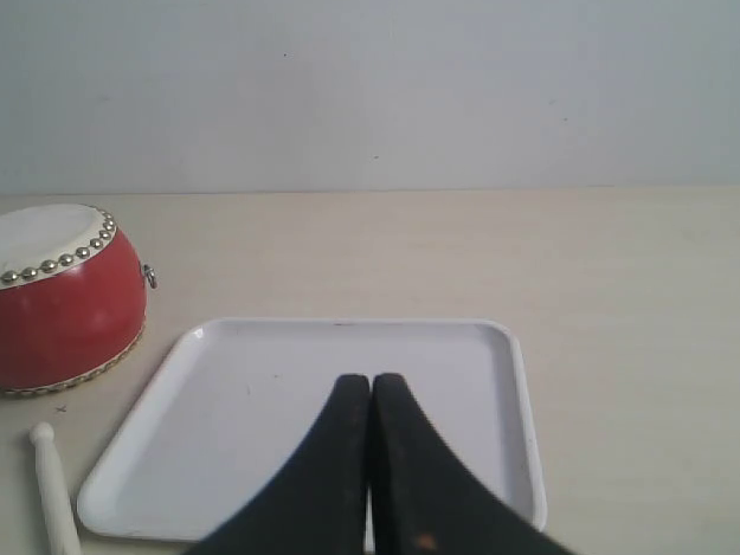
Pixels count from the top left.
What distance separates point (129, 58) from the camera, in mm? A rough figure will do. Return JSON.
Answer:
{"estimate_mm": 631}
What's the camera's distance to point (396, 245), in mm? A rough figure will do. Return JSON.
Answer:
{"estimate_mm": 576}
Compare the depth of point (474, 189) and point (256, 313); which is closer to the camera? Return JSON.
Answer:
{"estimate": "point (256, 313)"}
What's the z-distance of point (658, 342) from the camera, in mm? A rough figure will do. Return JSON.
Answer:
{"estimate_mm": 426}
